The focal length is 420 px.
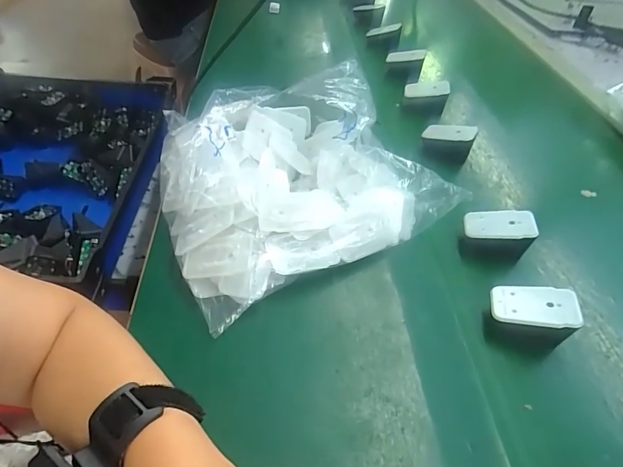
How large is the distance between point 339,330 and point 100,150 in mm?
633

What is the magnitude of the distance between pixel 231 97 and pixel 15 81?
0.615 meters

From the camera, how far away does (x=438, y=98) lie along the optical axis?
0.661 m

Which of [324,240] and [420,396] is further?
[324,240]

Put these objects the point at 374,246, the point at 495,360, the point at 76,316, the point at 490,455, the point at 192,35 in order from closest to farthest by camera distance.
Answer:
the point at 76,316 → the point at 490,455 → the point at 495,360 → the point at 374,246 → the point at 192,35

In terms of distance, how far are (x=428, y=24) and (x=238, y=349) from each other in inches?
49.33

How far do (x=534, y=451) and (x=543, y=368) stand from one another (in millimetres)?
80

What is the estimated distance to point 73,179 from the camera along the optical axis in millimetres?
720

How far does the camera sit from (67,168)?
712 mm

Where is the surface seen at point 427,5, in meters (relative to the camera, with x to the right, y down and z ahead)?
(0.331, -0.657, 1.239)

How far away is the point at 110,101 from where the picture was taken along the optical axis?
869mm

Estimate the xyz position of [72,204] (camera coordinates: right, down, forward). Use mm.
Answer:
(-410, -51, 698)

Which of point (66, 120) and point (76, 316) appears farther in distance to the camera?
point (66, 120)

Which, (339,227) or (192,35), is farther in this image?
(192,35)

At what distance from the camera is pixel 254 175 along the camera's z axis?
44.7 centimetres

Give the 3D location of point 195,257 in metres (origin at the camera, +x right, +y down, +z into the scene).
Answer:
(-0.110, 0.023, 0.392)

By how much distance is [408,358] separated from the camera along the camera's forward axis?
14.31 inches

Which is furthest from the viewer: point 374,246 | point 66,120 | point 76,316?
point 66,120

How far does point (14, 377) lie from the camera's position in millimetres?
250

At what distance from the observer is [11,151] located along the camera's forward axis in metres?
0.742

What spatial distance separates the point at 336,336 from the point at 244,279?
0.312ft

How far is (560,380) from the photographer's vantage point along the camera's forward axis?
1.224 feet

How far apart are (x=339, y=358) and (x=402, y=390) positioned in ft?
0.181
